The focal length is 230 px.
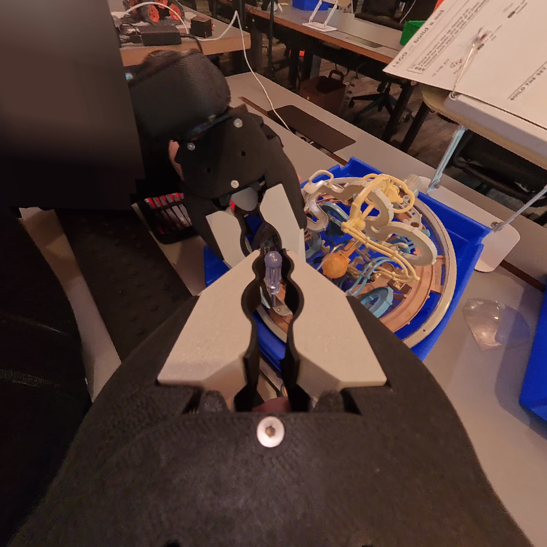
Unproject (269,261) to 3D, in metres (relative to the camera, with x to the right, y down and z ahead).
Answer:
(-0.003, -0.007, 0.132)

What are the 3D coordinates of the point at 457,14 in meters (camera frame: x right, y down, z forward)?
(0.281, -0.395, 0.349)

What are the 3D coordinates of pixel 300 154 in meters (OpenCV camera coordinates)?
(0.063, -0.281, 0.541)

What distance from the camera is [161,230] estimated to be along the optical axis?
374 millimetres

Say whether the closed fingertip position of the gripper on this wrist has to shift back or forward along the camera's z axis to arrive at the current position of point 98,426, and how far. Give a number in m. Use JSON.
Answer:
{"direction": "back", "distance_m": 0.099}

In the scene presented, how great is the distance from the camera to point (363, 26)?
70.09 inches

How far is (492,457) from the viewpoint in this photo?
0.791 feet

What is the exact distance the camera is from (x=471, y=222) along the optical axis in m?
0.285

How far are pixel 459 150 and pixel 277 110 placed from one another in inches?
42.03

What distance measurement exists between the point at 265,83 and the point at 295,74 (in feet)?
7.187

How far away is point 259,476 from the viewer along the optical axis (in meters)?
0.043

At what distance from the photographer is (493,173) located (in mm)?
1169

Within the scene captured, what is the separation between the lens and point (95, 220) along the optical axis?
356 mm

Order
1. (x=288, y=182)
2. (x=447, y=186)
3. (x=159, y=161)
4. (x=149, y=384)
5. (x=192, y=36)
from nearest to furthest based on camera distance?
(x=149, y=384) < (x=288, y=182) < (x=159, y=161) < (x=447, y=186) < (x=192, y=36)

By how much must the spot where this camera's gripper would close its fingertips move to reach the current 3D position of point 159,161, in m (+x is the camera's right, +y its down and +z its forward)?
(-0.156, -0.138, 0.161)

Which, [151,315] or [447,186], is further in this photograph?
[447,186]

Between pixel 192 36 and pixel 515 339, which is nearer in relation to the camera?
pixel 515 339

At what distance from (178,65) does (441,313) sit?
24.8cm

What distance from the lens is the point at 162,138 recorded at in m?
0.109

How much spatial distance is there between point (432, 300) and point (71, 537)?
0.261 metres

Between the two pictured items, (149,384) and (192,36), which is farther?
(192,36)

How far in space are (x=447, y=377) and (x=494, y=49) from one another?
440mm

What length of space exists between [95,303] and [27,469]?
6.76 inches

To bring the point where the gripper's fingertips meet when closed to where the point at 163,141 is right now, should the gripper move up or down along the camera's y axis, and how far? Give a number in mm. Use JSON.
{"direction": "up", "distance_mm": 49}

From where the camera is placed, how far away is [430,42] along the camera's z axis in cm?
36.4

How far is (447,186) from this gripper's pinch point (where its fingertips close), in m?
0.555

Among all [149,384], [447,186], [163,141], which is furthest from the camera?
[447,186]
